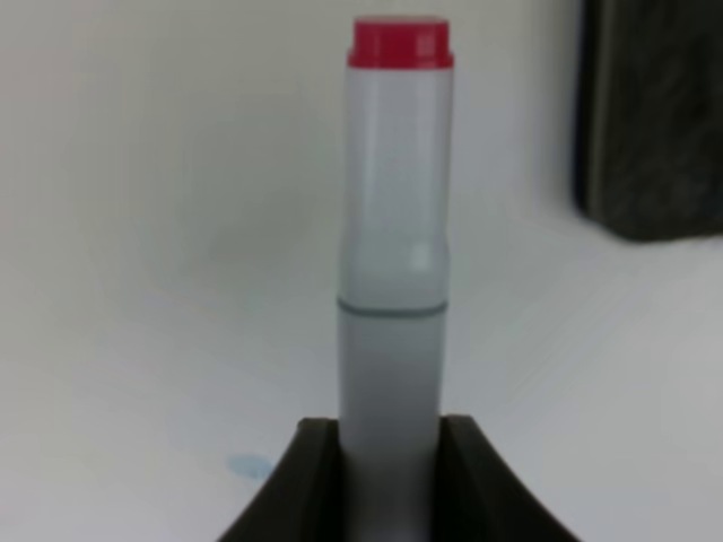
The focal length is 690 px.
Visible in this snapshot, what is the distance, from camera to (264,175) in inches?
5.14

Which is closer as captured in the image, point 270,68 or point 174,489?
point 270,68

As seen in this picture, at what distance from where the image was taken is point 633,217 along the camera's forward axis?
0.137 metres

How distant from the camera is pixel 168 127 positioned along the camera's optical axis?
0.127 m

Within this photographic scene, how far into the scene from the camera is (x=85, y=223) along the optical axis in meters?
0.132

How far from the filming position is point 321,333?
14.3cm

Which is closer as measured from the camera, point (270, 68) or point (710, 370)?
point (270, 68)

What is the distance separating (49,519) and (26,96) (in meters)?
0.094

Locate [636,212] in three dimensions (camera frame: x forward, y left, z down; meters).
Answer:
(0.137, -0.055, -0.011)

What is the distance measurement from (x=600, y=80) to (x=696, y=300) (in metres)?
0.051

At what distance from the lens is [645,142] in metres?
0.132

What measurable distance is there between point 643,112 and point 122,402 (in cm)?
11.9

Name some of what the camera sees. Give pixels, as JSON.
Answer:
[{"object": "marker", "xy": [394, 225]}]

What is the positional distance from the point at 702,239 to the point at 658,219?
0.011 metres

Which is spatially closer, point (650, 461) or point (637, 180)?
point (637, 180)

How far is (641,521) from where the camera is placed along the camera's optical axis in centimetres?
16.4

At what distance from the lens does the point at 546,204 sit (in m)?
0.135

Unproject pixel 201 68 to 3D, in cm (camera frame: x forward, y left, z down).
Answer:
(12.4, 2.8, -3.6)
